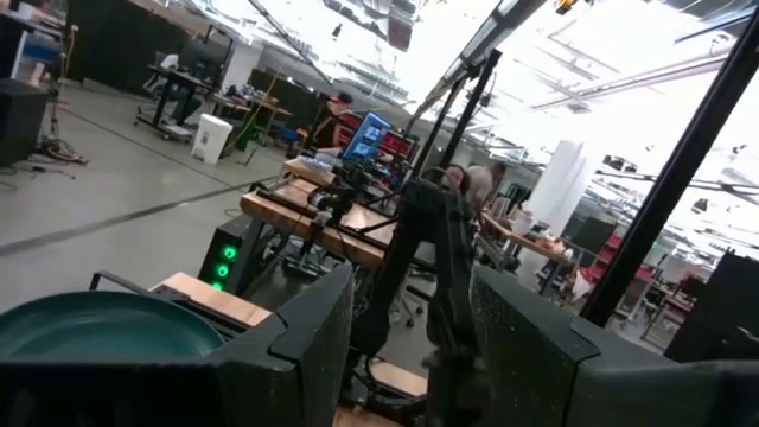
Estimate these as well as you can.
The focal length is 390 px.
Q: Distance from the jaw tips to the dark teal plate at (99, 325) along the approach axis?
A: about 0.222 metres
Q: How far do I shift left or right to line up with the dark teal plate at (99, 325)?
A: 0.294 metres to the left
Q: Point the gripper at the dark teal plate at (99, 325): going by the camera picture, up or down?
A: down
